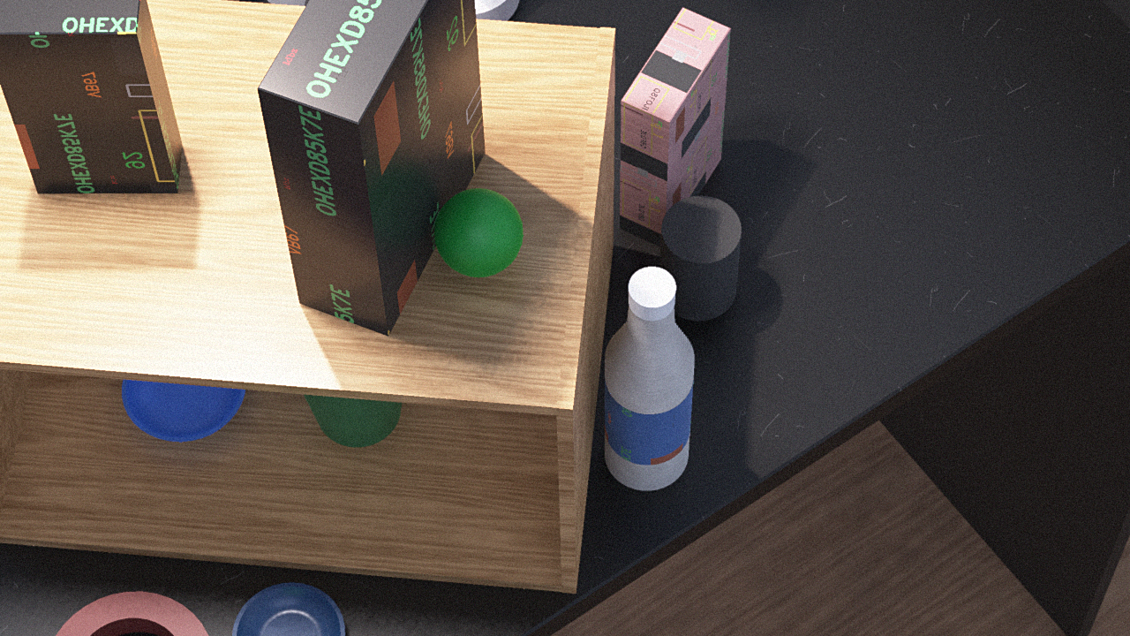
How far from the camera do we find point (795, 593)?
9.212ft

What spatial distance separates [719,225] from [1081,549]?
929 millimetres

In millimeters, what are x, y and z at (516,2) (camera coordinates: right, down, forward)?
(-39, -248, 2041)

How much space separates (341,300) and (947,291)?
54.0cm

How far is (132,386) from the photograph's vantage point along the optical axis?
1.859 m

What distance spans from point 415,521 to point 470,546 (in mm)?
43

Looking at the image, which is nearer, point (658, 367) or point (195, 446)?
point (658, 367)

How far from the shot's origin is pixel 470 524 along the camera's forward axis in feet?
5.963

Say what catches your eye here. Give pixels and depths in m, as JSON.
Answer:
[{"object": "box", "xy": [673, 123], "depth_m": 1.806}]

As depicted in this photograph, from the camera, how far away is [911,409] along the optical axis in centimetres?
281.6

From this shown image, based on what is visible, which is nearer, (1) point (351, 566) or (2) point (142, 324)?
(2) point (142, 324)

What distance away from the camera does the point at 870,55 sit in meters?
2.028

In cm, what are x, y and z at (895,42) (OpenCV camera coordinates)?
(25.9, -21.5, 203.3)

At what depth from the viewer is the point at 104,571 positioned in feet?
5.949

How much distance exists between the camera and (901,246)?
194.0 centimetres

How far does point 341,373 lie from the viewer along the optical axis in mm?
1582

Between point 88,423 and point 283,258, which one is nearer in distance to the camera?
point 283,258

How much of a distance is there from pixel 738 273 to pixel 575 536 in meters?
0.299
